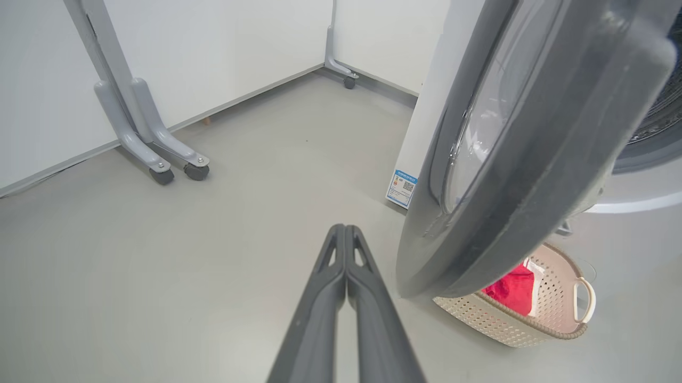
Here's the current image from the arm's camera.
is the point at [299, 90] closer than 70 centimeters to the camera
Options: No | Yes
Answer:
No
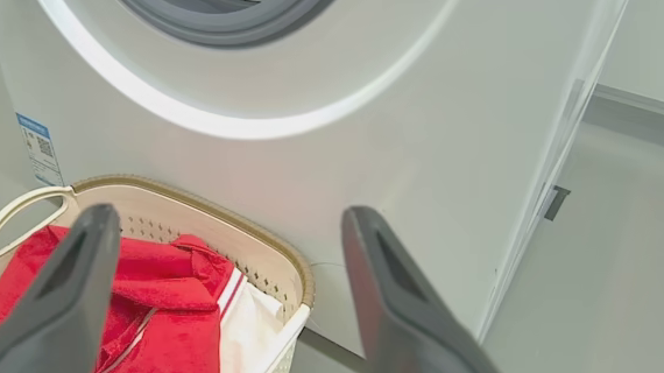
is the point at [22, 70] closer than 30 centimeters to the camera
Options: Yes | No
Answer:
No
